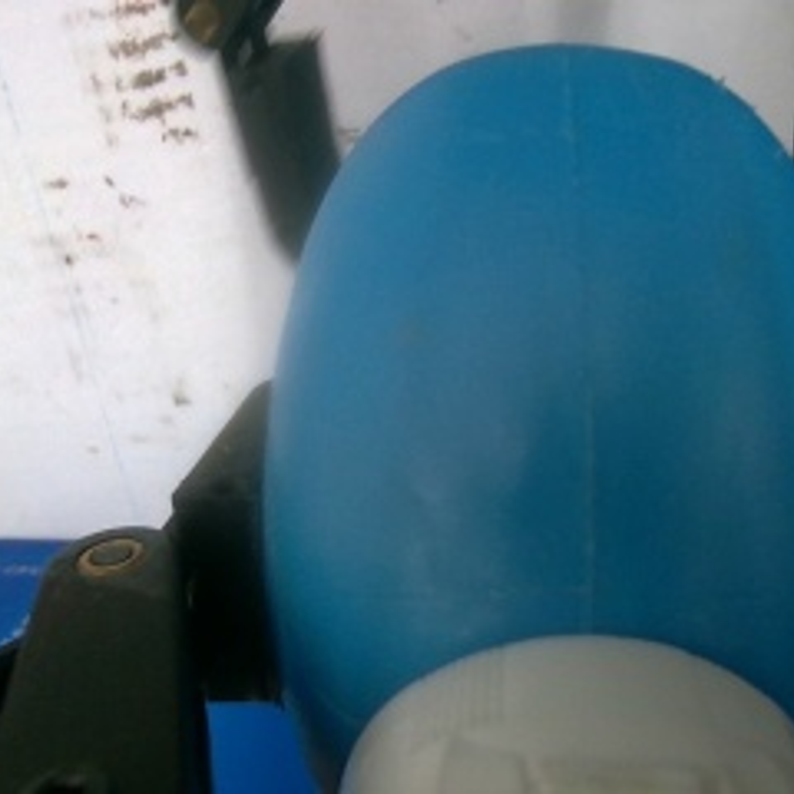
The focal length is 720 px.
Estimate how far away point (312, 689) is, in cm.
7.3
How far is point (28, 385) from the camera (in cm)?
33.6
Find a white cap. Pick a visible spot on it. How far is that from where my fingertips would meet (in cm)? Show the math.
Where the fingertips would meet: at (515, 438), depth ≈ 11.2 cm
White cap: at (554, 716), depth ≈ 5.5 cm
Ahead = object depth − fingertip depth = 5.5 − 11.2 = -5.7 cm
Right of the fingertips ≈ -0.3 cm
Down from the fingertips ≈ 1.8 cm
Distance = √(ahead² + right² + down²) = √((-5.7)² + (-0.3)² + 1.8²) = 6.0 cm
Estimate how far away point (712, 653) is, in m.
0.066
